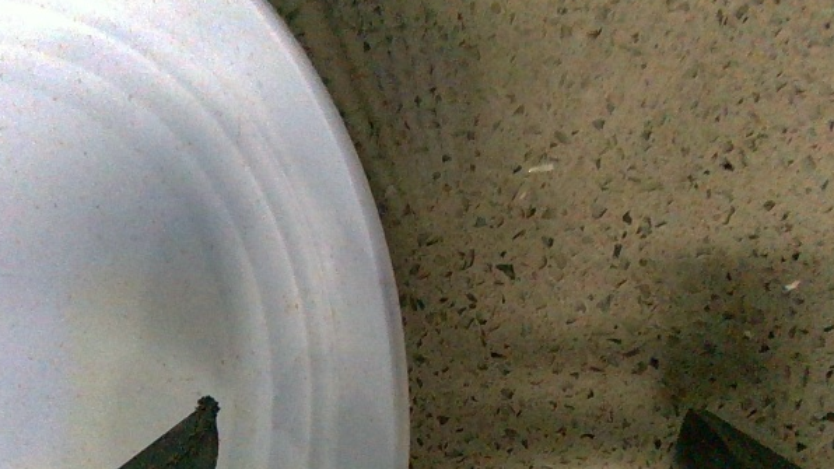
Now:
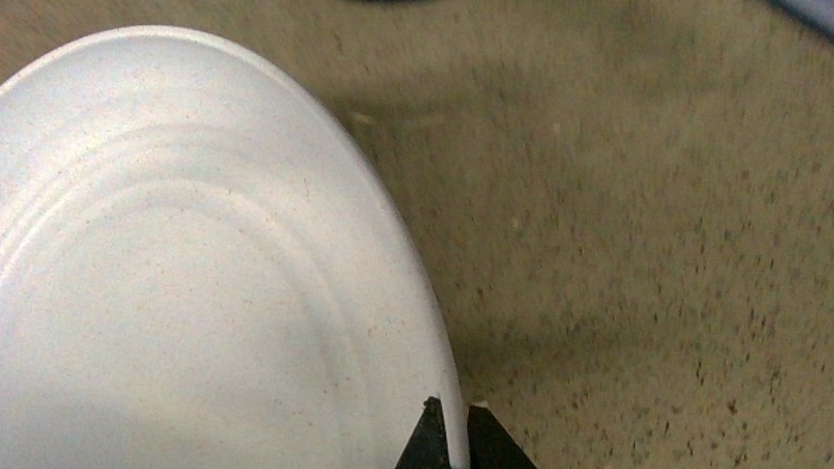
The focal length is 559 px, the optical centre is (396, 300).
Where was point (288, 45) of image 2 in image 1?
out of view
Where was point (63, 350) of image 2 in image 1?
out of view
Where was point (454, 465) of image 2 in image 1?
on the gripper
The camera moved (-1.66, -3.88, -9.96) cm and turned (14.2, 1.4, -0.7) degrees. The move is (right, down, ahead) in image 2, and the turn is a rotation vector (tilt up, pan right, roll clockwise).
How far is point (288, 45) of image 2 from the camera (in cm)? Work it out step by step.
In image 1: out of view, so can't triangulate
Depth by eye ~ 28.5 cm
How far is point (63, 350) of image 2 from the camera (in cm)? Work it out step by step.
In image 1: out of view, so can't triangulate
Depth by eye ~ 15.0 cm
